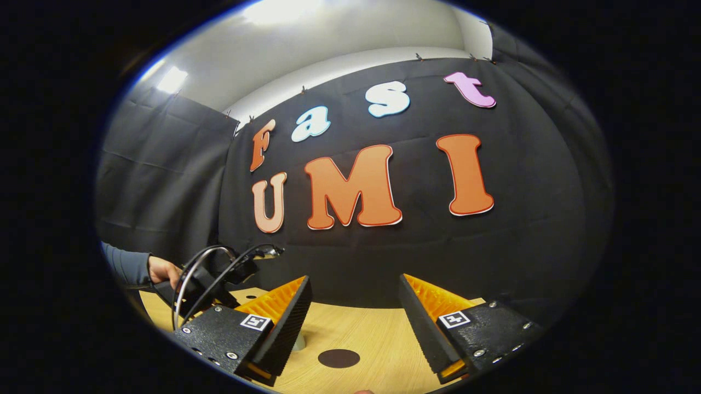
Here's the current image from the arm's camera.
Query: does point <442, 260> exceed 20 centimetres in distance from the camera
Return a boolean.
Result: True
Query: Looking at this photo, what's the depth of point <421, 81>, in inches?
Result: 20.8 inches
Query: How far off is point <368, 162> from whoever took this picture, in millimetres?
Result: 572 millimetres
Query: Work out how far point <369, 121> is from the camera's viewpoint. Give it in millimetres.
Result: 602 millimetres
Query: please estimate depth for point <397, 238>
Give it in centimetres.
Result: 51.2 centimetres
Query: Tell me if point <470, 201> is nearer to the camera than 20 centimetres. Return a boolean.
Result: False
